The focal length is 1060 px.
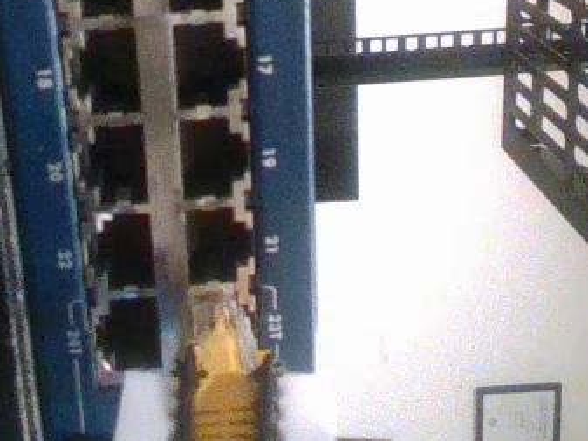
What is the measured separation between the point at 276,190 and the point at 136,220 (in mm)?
22

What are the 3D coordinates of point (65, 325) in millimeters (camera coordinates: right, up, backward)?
(-36, -16, -166)

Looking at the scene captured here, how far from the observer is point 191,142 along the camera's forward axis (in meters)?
0.160

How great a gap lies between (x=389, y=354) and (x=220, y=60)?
4046 mm

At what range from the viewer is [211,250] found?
166 millimetres

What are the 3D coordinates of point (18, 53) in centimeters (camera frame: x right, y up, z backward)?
(-3.9, 2.4, -14.9)

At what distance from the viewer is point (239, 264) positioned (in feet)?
0.547

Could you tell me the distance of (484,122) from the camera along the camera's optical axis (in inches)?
149.19

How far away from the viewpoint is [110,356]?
6.75 inches

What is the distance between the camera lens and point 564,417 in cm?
428.7

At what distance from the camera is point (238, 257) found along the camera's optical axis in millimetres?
167

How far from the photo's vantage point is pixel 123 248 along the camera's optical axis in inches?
6.54

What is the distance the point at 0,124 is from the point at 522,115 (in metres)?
0.485

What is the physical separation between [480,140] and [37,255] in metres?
3.731

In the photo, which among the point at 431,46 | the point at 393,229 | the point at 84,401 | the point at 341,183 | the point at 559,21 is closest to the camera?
the point at 84,401

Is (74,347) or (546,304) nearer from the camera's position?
(74,347)

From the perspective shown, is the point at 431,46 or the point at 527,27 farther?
the point at 431,46

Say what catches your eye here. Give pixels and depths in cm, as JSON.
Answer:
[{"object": "blue switch", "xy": [6, 13], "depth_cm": 14.6}, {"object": "port block", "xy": [138, 65], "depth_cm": 15.3}]
